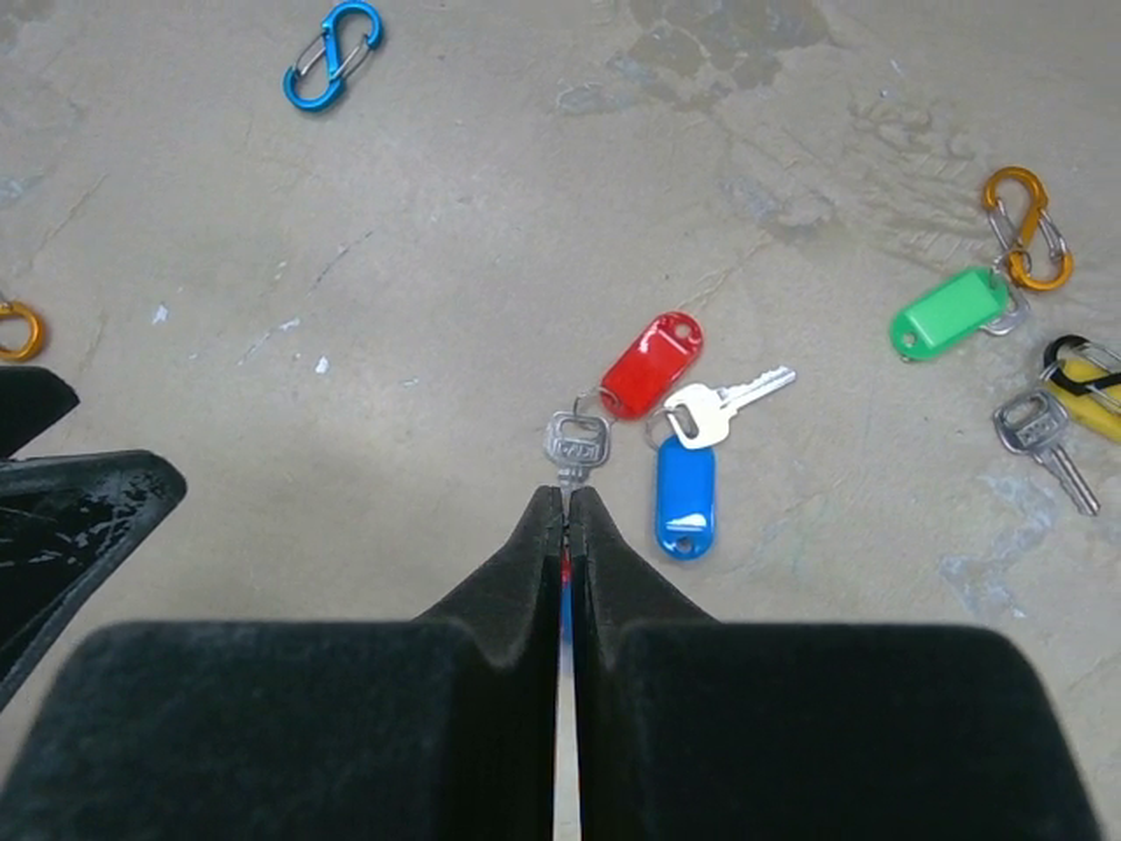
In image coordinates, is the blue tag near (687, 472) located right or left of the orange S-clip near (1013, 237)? left
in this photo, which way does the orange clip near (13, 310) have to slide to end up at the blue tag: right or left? right
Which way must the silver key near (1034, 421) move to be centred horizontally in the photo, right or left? left
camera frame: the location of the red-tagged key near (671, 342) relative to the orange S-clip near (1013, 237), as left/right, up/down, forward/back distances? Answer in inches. 5.4 to the left / 1.7 down / 0.0 back
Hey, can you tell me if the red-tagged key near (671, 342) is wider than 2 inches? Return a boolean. False
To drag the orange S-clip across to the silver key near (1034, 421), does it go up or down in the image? down
